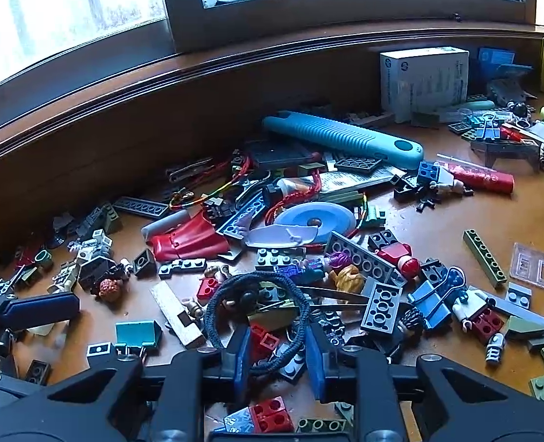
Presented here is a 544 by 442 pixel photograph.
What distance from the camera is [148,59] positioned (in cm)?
39.6

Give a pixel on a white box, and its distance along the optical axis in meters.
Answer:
(423,76), 0.356 meters

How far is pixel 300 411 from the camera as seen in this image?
15.2cm

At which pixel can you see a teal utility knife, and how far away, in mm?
[342,137], 312 mm

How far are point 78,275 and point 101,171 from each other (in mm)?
119

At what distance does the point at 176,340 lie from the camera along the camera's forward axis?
193 millimetres

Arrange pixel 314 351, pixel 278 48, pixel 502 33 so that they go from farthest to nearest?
1. pixel 502 33
2. pixel 278 48
3. pixel 314 351

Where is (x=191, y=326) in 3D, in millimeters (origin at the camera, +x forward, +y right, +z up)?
(179, -42, -54)

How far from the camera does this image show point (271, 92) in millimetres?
343

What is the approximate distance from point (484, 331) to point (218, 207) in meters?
0.20

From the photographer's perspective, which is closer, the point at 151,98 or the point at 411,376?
the point at 411,376

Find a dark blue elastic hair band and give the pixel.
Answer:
(257,314)

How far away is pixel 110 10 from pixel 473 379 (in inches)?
22.16

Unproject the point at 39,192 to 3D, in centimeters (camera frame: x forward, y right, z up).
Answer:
(29.5, -22.3, 3.1)

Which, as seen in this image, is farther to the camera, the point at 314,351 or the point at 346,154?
the point at 346,154

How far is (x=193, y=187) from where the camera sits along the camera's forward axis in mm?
322

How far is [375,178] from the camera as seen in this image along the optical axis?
0.28 metres

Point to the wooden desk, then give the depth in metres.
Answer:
[520,210], 0.238 metres

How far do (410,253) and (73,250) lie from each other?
25.1 cm

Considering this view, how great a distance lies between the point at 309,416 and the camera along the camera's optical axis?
5.84 inches

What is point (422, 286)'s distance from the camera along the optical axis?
185mm
